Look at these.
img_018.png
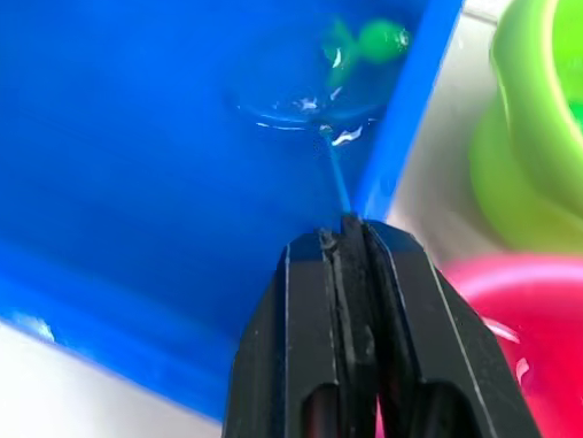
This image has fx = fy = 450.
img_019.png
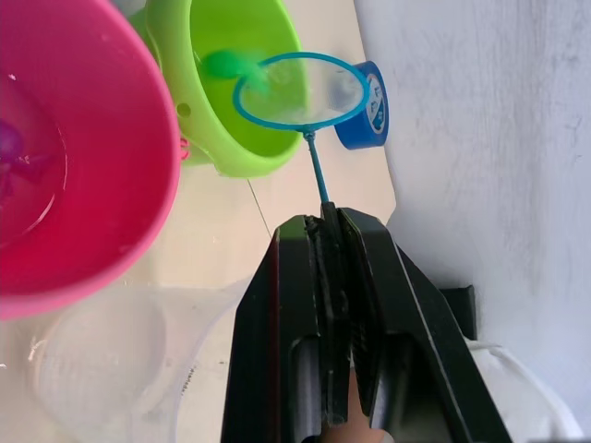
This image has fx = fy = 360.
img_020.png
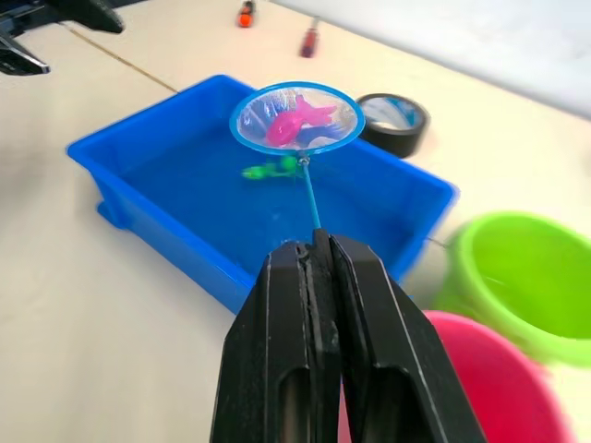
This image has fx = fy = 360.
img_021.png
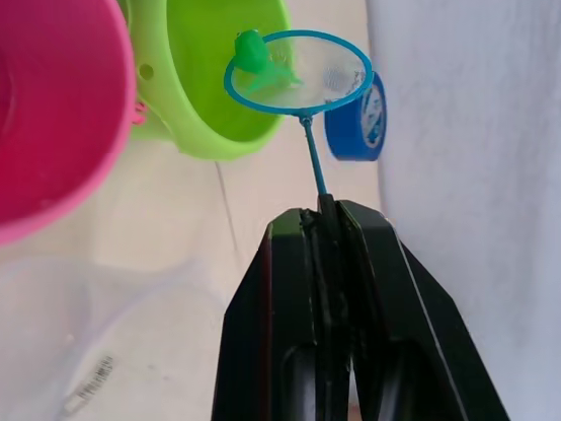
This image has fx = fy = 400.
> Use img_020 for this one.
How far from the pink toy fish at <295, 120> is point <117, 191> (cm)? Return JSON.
{"answer_cm": 16.0}
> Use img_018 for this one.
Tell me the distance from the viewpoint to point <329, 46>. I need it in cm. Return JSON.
{"answer_cm": 19.4}
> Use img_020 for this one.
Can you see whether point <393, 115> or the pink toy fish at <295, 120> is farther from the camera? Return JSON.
{"answer": "point <393, 115>"}
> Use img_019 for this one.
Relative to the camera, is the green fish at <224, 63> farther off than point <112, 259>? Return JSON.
{"answer": true}
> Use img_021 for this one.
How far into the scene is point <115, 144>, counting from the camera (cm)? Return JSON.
{"answer_cm": 14.8}
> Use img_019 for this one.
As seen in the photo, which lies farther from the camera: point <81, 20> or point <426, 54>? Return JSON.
{"answer": "point <426, 54>"}
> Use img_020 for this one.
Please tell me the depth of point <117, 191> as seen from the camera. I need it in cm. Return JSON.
{"answer_cm": 28.4}
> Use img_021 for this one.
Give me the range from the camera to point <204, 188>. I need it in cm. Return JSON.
{"answer_cm": 31.7}
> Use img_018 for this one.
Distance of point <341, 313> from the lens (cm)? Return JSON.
{"answer_cm": 6.7}
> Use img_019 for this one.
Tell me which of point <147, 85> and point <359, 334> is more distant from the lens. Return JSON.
{"answer": "point <147, 85>"}
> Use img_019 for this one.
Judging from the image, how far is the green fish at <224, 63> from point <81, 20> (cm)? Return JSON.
{"answer_cm": 9.5}
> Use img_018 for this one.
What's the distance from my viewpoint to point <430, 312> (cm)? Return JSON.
{"answer_cm": 6.3}
